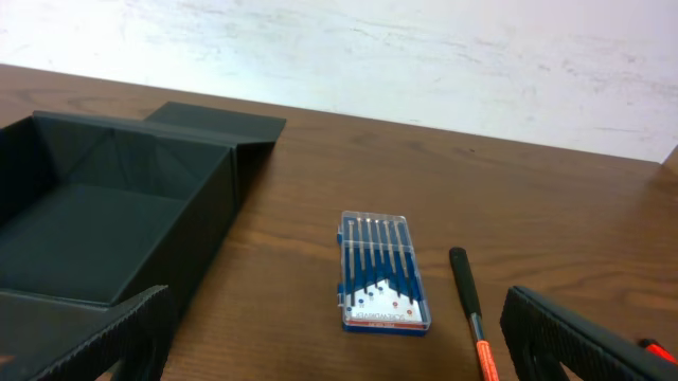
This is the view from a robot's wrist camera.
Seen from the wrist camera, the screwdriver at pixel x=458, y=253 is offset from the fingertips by 4.8 in right.
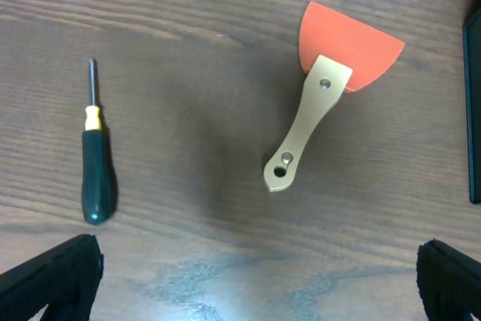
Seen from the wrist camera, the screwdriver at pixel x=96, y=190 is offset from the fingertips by 5.0 in left.
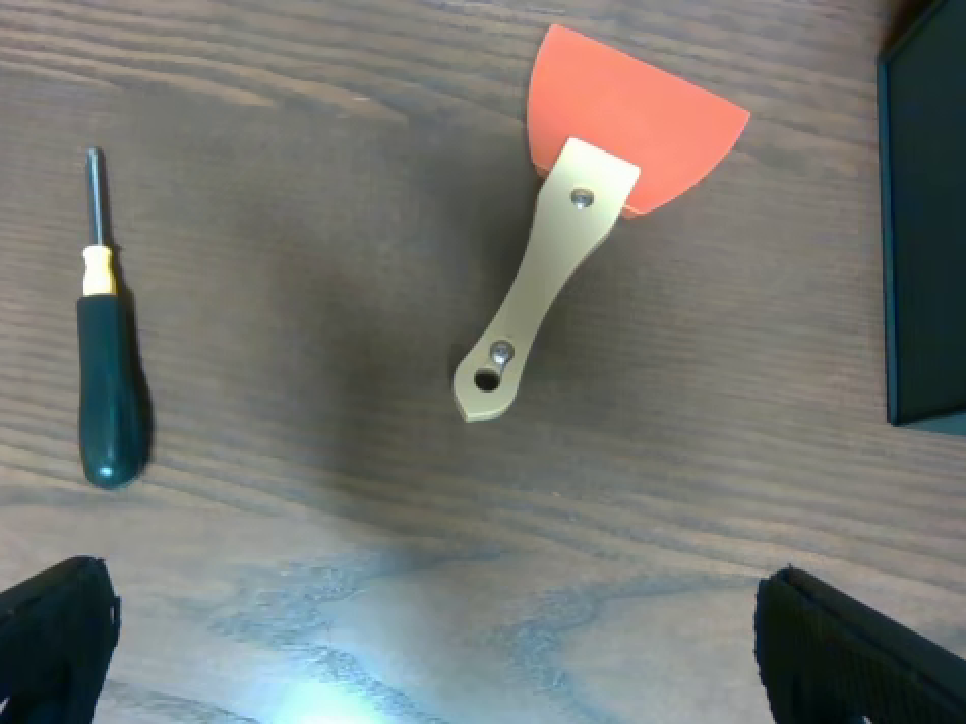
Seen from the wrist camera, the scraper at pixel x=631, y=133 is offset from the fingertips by 3.3 in right.
